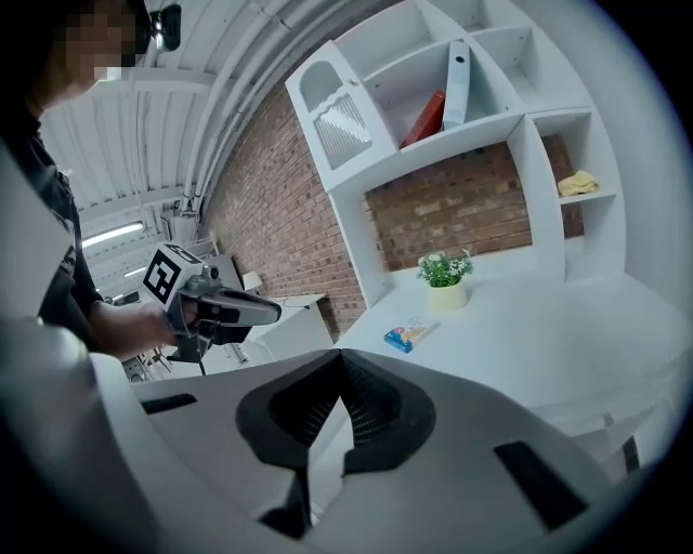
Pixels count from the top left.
- I need to know if the surface at (193, 236) is closer than 100 centimeters to the camera. Return JSON.
- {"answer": false}
- Which one is farther, camera-wise: the surface at (200, 268) or the surface at (300, 265)? Return JSON.
- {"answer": "surface at (300, 265)"}
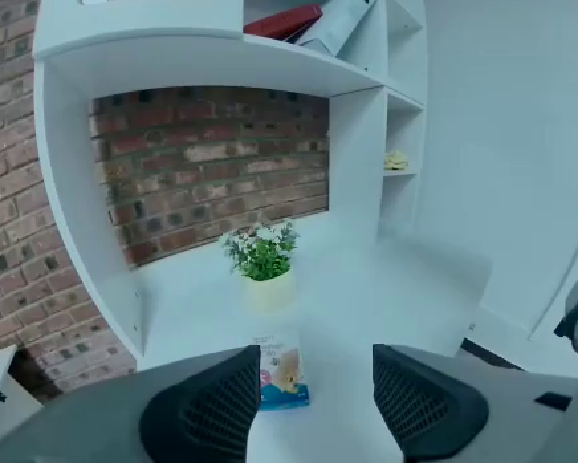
- I need to know if the surface at (451, 157) is closer than 38 centimeters to the camera. Return JSON.
- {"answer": false}
- Which one is farther, camera-wise: the surface at (264, 185) or the surface at (407, 342)? Return JSON.
- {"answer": "surface at (264, 185)"}
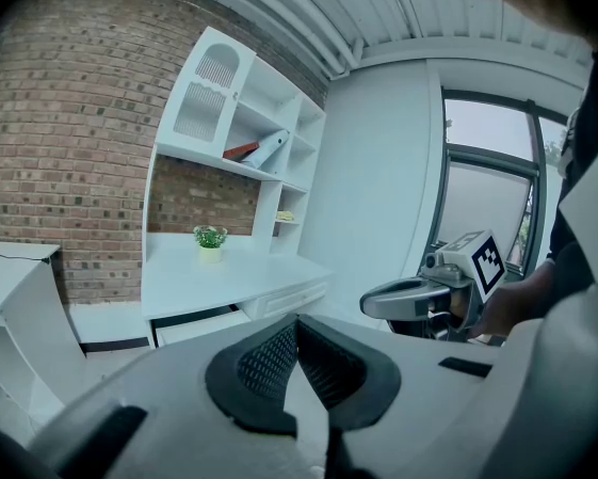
- I need to know if the surface at (346, 109) is closer than 200 centimeters to the camera. Return JSON.
- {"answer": true}
- Which one is farther, camera-wise: the surface at (289, 203) or the surface at (215, 176)? Return JSON.
- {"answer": "surface at (289, 203)"}
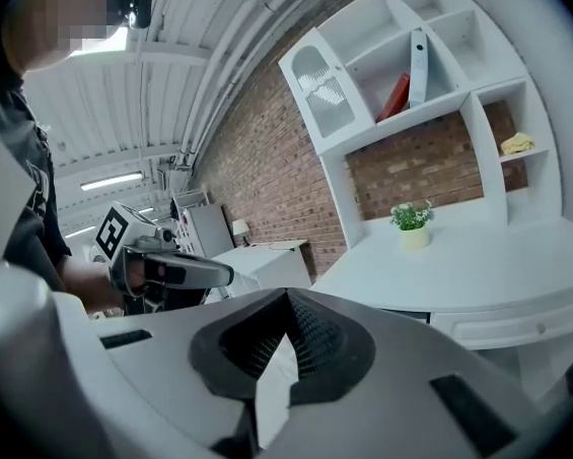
- I need to know if the surface at (238, 74) is closer than 210 centimeters to the camera. Return JSON.
- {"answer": true}
- Which one is farther, camera-wise: the surface at (308, 333) or the surface at (198, 204)? Return JSON.
- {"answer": "surface at (198, 204)"}
